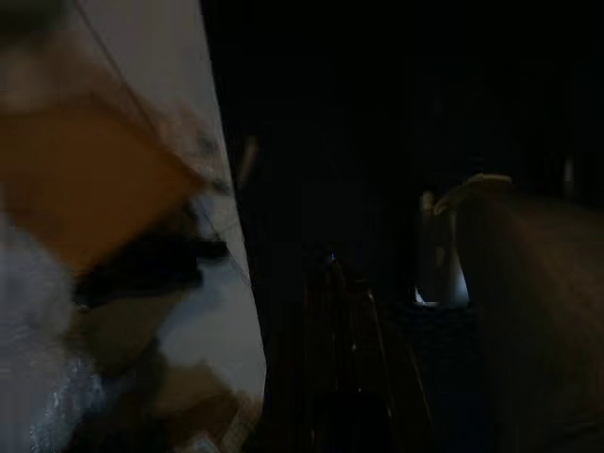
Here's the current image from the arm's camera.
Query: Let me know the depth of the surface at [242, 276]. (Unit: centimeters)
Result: 76.5
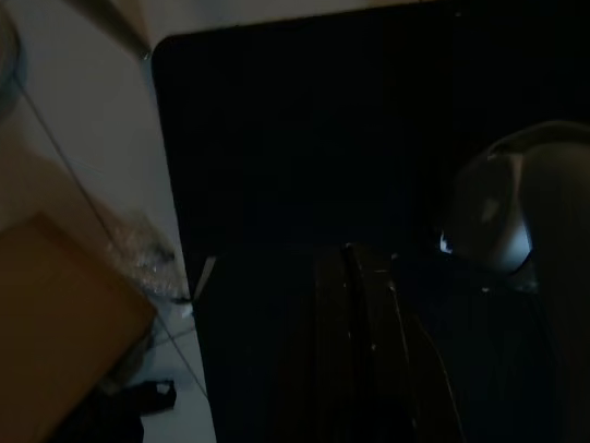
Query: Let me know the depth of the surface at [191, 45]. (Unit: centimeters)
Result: 63.2
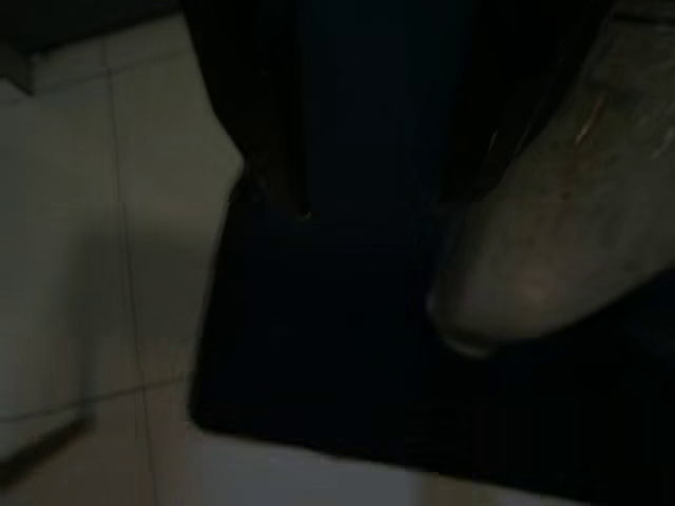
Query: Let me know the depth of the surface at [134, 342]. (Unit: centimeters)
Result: 70.8
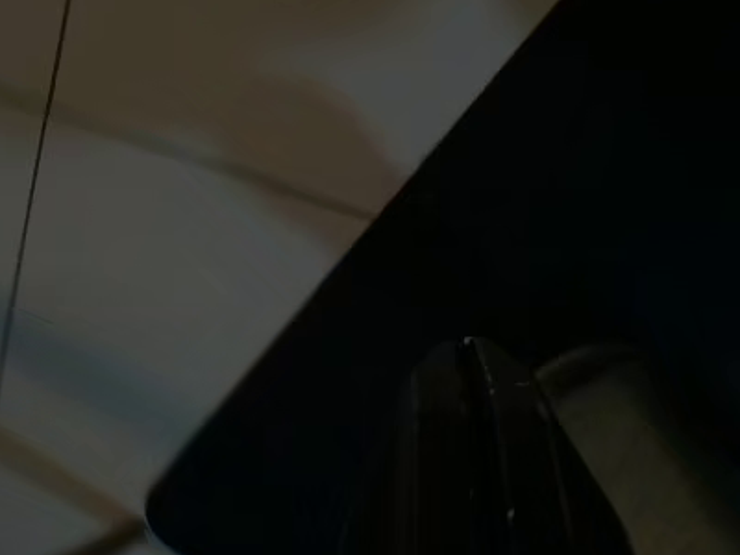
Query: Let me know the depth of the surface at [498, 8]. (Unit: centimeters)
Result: 60.7
